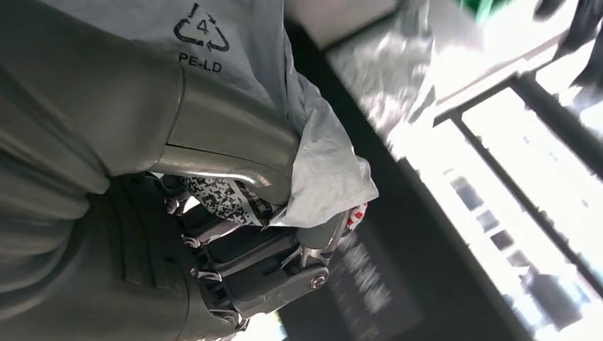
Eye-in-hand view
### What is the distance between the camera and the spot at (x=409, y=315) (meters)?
0.224

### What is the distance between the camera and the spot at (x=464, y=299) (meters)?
0.222

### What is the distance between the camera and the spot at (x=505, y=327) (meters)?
0.211

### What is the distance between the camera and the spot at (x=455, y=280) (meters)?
0.228

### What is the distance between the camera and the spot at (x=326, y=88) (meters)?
0.311

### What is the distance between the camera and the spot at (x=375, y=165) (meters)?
0.273

